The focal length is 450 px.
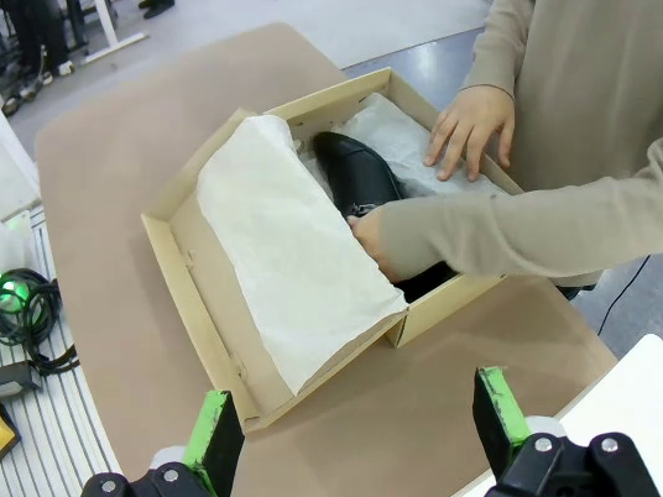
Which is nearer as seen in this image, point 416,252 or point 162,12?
point 416,252

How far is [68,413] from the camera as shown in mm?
587

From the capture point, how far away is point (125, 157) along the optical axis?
0.752 metres

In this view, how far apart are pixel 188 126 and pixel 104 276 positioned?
0.307 meters

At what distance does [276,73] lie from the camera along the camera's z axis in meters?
0.802

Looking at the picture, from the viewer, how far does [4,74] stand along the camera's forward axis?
228.7cm

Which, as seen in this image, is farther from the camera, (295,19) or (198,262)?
(295,19)

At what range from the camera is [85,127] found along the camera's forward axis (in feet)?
2.732

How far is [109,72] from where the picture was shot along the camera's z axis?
7.126 ft

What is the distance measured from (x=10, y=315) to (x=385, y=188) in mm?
682

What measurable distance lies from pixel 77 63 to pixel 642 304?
3042 millimetres

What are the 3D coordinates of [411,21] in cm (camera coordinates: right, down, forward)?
(40.7, -118.2, 212.3)

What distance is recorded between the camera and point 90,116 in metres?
0.852

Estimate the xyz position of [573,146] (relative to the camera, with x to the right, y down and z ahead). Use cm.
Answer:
(28.8, -12.2, 47.6)

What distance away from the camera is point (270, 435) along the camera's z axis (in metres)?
0.476

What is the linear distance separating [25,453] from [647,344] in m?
0.855

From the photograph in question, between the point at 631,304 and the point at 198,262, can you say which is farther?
the point at 631,304
